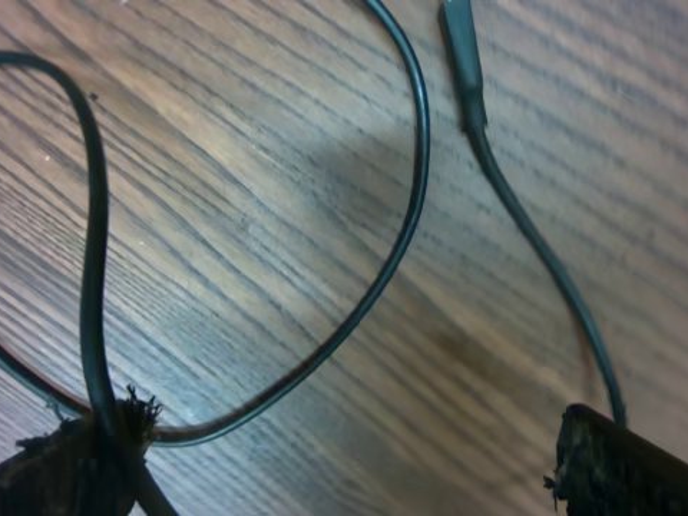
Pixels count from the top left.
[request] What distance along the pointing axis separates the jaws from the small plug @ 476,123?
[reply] Around 7.5cm forward.
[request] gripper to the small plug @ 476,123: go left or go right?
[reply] right
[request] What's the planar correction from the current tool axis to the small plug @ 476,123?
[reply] It's 3.7cm right and 4.9cm up.
